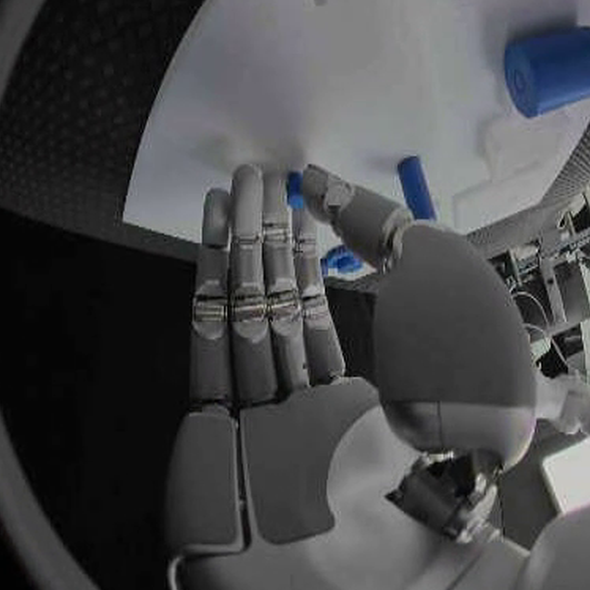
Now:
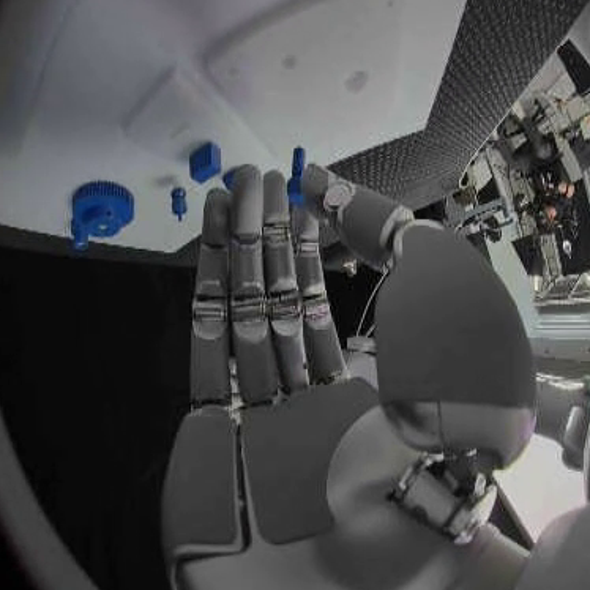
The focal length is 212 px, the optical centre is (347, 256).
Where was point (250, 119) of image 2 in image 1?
[455, 199]
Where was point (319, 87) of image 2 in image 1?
[499, 182]
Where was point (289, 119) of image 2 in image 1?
[475, 198]
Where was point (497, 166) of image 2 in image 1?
out of view
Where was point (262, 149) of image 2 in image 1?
[450, 214]
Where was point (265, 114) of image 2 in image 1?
[465, 197]
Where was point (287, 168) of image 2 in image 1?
[456, 224]
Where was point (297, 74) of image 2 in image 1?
[492, 178]
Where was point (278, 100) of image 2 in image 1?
[476, 189]
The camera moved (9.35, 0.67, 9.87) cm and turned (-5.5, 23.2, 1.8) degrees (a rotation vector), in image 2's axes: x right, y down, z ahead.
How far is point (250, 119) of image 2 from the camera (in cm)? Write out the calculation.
Same point in image 1: (455, 199)
Lens distortion: too large to triangulate
Depth: about 13.0 cm
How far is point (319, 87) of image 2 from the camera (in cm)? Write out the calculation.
Same point in image 1: (499, 182)
Lens distortion: too large to triangulate
Depth: about 12.7 cm
